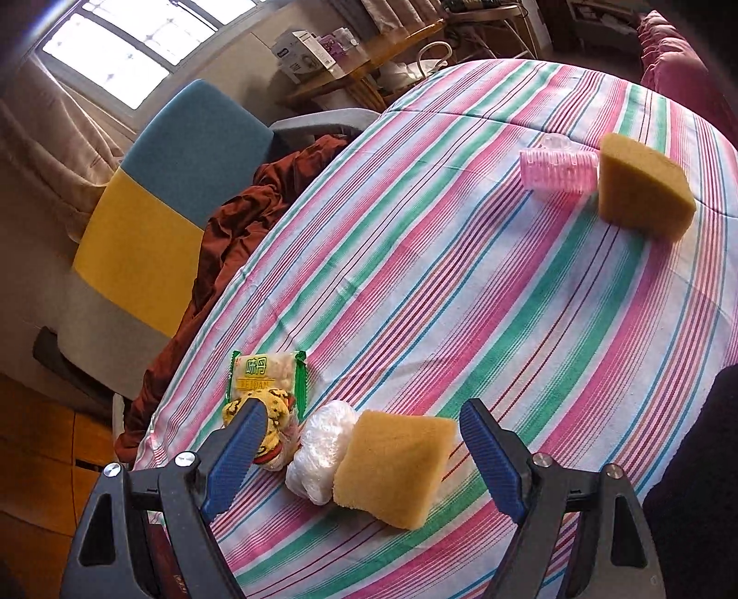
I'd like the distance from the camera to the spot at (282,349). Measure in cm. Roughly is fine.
Around 27 centimeters.

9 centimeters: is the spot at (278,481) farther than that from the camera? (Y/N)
Y

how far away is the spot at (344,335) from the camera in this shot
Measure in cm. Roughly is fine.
Approximately 23 centimeters.

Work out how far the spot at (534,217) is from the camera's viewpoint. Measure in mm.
Close to 178 millimeters.

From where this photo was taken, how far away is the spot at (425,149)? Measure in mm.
I'd say 274 millimeters.

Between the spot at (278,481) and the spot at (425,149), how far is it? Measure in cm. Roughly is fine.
~37 centimeters

